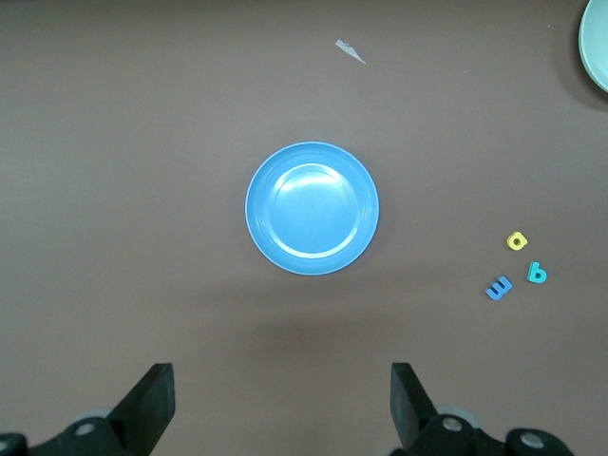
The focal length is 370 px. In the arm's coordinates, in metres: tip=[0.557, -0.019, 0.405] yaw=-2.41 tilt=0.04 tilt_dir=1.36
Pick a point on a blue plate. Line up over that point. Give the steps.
Blue plate: at (311, 203)
Spot straight below the gripper: (309, 242)
Offset right in the image ≈ 0.002 m
Offset up in the image ≈ 0.060 m
Image right, in the arm's axes = (cos(yaw), sin(yaw)) = (cos(-2.41), sin(-2.41)) = (-0.744, -0.668)
Image up, in the arm's axes = (-sin(yaw), cos(yaw)) = (0.668, -0.744)
Move = offset right * image right + offset up * image up = 0.002 * (-0.744, -0.668) + 0.060 * (0.668, -0.744) = (0.039, -0.046) m
New position = tip + move = (0.557, -0.019) + (0.039, -0.046) = (0.596, -0.065) m
Distance to move = sqrt(0.039^2 + (-0.046)^2) = 0.060 m
Lined up already (within 0.02 m)? 0.060 >= 0.02, so no
